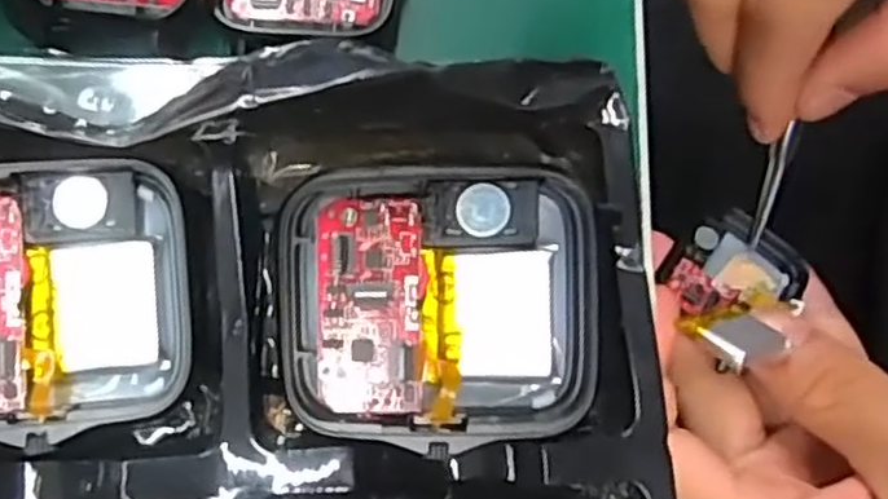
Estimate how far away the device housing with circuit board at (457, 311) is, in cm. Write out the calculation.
Opposite edges: (279, 311), (598, 311)
Actual size: about 4.3 cm
Size in the image = 598 - 279 = 319 px
Focal length: about 850 px
Depth = focal length * actual size / size in the image = 850 * 4.3 / 319 = 11.5 cm
